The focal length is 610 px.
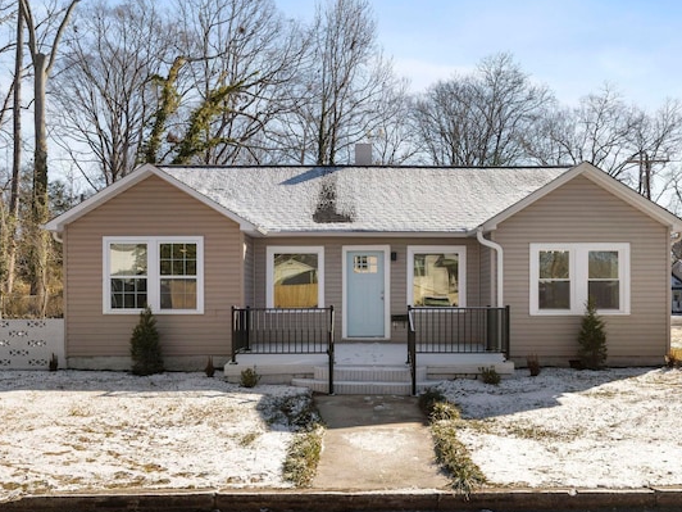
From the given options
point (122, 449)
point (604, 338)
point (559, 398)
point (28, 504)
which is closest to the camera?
point (28, 504)

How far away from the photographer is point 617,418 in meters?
7.48

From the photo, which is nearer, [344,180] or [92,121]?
[344,180]

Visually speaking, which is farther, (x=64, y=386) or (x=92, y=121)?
(x=92, y=121)

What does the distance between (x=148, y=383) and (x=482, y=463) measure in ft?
20.2

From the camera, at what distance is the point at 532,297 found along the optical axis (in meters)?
10.8

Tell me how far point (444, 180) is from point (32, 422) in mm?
9842

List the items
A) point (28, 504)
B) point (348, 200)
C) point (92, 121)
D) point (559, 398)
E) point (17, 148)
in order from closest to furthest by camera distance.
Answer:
point (28, 504), point (559, 398), point (348, 200), point (17, 148), point (92, 121)

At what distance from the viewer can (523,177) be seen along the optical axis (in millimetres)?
14420

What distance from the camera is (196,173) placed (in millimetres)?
14581

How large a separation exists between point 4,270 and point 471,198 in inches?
480

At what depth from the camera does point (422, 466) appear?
232 inches

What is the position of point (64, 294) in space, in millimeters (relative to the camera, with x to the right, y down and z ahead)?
(-4956, 691, 11181)

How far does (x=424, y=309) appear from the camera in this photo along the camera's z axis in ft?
37.9

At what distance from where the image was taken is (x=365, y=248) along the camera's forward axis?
12.3m

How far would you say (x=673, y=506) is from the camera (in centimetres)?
500

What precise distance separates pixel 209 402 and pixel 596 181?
297 inches

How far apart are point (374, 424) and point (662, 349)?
20.8ft

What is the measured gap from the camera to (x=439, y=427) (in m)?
7.10

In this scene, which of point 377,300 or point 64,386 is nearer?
point 64,386

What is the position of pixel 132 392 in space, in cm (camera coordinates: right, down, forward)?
(-316, 206, 940)

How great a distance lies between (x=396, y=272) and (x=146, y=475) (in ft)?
24.5

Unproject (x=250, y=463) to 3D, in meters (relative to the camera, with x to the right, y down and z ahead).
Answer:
(-0.88, 2.02, 5.97)
